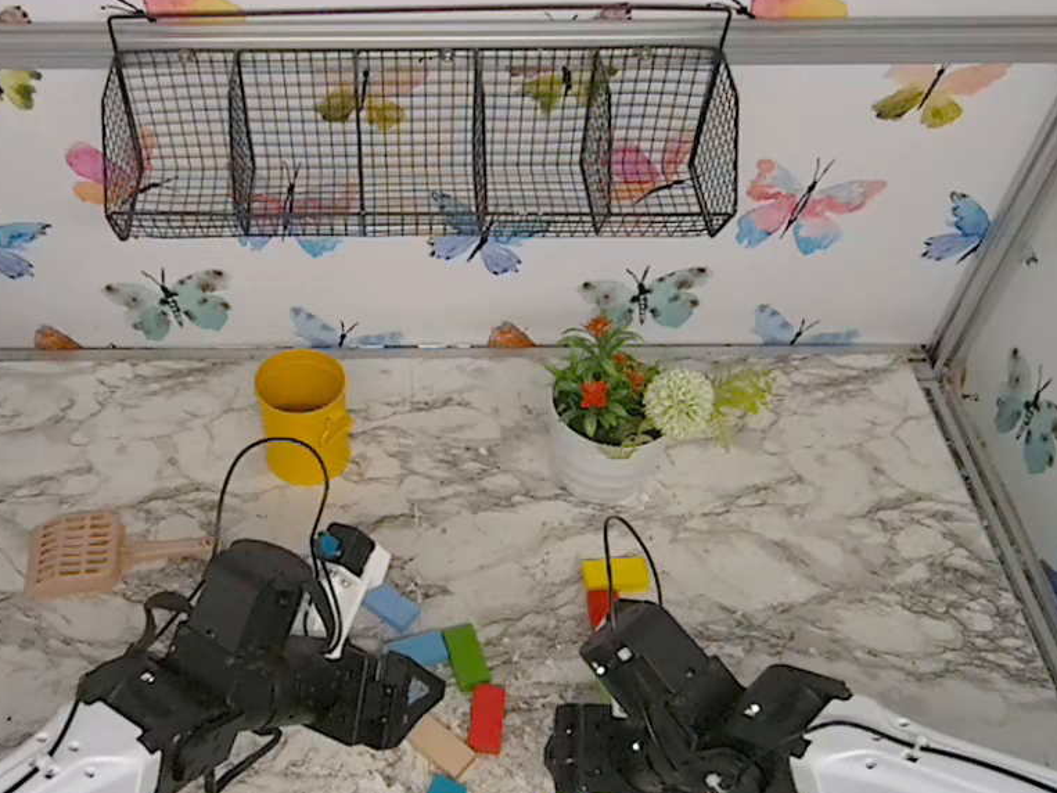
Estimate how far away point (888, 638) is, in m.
0.997
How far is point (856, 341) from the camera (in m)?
1.271
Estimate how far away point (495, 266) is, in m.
1.188
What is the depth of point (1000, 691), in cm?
96.2
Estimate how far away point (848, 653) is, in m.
0.988
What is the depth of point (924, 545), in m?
1.068
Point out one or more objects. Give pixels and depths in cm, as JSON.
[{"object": "yellow cup", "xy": [306, 405], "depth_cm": 105.7}, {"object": "dark green block", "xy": [468, 668], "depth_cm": 97.6}, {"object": "pink plastic scoop", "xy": [72, 553], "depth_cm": 103.7}]
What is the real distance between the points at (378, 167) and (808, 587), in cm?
59.4
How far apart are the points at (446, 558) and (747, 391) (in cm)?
33.5
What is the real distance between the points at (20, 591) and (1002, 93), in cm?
107.5
